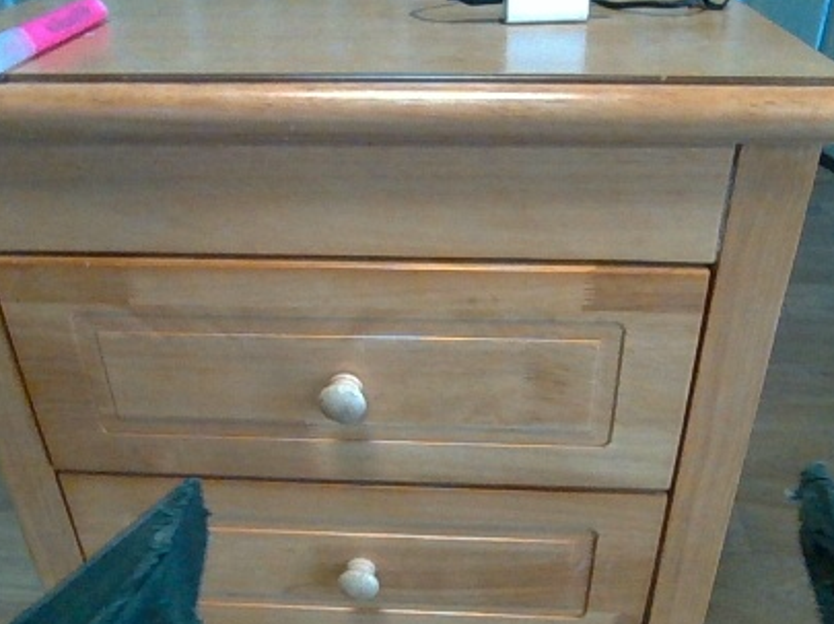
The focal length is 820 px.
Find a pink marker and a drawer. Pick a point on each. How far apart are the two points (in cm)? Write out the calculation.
Pink marker: at (11, 48), depth ≈ 38.0 cm
Drawer: at (165, 367), depth ≈ 44.9 cm
Gap in the image plane ≈ 16.2 cm
Depth gap = 44.9 - 38.0 = 6.9 cm
Distance = sqrt(gap in the image plane^2 + depth gap^2) = sqrt(16.2^2 + 6.9^2) = 17.6 cm
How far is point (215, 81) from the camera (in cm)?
36.7
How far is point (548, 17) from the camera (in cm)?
46.2
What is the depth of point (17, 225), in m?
0.412
